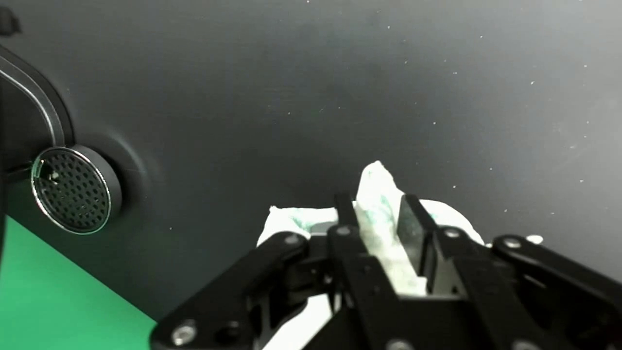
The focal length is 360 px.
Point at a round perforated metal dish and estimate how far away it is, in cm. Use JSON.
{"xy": [75, 189], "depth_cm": 34.6}
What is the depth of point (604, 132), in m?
0.265
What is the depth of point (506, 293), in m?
0.089
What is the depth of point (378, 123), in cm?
29.9
